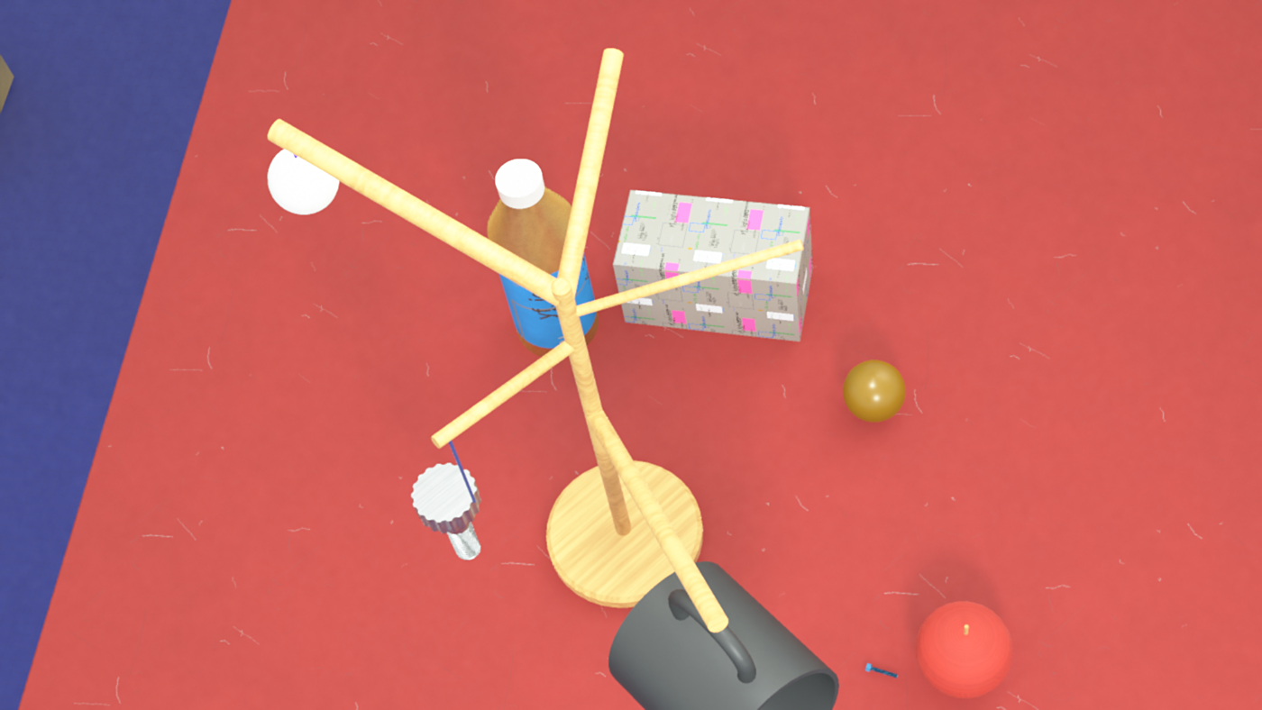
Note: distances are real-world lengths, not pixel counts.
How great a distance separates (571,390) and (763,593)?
0.685ft

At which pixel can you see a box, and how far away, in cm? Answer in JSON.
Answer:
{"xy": [708, 240], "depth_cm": 132.0}

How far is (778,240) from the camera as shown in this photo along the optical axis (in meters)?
1.314

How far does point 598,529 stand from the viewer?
128.9 cm

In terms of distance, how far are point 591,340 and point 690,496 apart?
0.153m

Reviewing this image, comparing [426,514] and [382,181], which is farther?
[426,514]

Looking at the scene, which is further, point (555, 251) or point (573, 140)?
point (573, 140)

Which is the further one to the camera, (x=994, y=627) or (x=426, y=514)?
(x=994, y=627)

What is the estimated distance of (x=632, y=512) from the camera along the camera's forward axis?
129.3 centimetres

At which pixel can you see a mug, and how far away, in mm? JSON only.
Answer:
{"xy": [717, 663], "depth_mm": 1035}

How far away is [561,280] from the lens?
1025 mm

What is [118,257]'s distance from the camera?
250.9 centimetres

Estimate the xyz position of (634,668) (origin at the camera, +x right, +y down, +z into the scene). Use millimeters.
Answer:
(2, 174, 1065)

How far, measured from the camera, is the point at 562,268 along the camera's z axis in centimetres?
103.6

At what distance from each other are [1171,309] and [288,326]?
0.637 m

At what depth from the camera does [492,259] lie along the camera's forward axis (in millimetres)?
1033

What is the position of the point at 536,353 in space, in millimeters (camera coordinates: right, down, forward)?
(-68, -1, 1377)

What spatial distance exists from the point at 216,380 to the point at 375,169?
21.0cm

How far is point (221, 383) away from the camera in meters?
1.397
